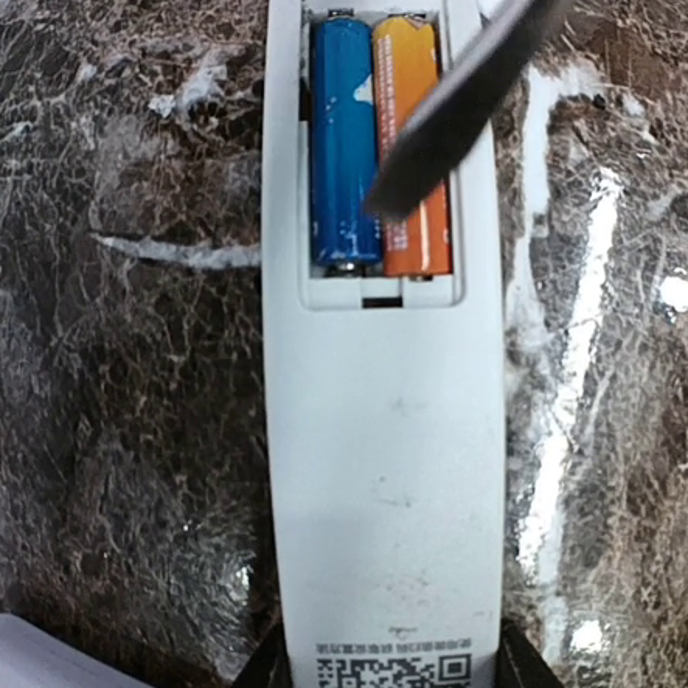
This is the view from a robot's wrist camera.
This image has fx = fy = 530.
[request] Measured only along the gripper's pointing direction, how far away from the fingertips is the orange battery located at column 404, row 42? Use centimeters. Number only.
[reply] 2.6
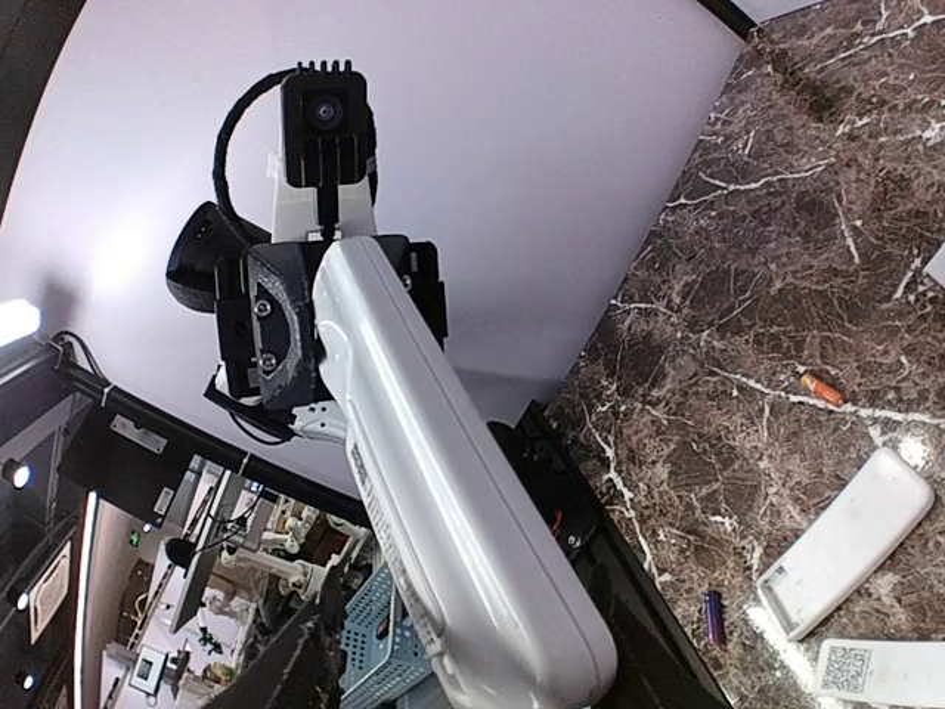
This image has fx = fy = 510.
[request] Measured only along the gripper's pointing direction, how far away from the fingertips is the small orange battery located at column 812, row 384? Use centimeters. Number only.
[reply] 21.4
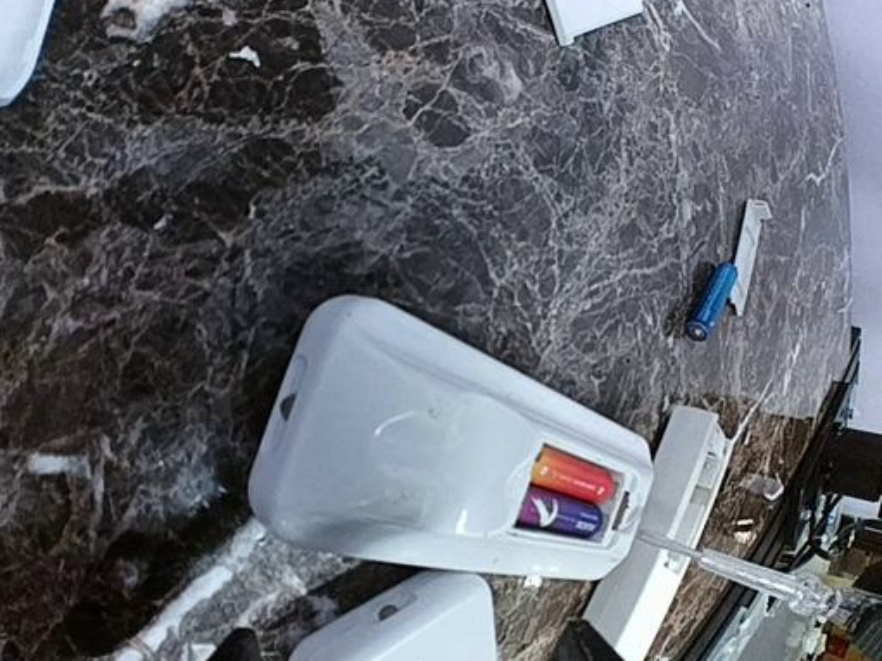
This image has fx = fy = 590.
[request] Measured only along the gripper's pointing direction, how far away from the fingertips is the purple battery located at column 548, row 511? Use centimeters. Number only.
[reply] 5.0
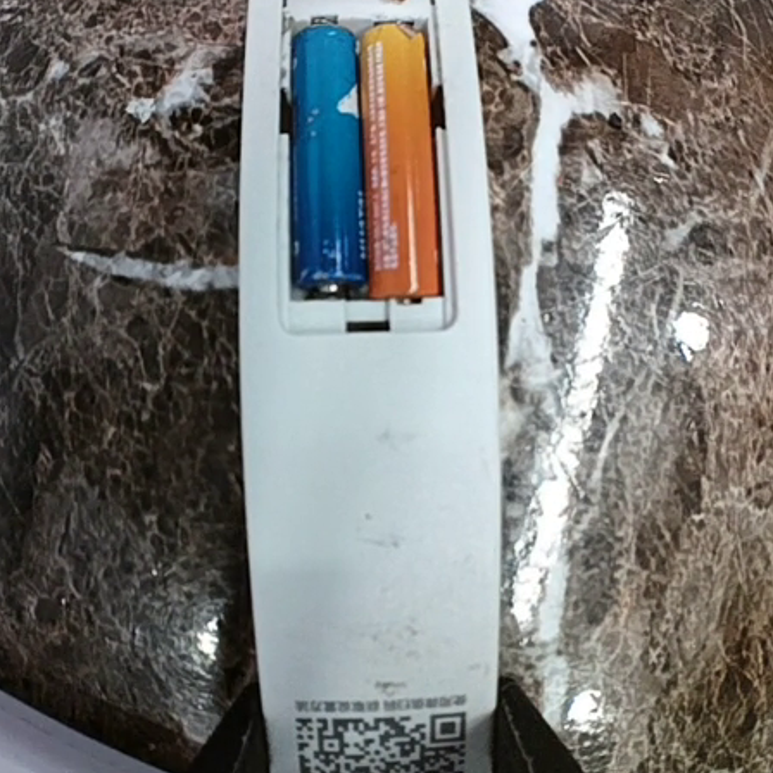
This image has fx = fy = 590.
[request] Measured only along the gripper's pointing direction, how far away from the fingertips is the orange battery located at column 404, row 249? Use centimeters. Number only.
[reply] 1.6
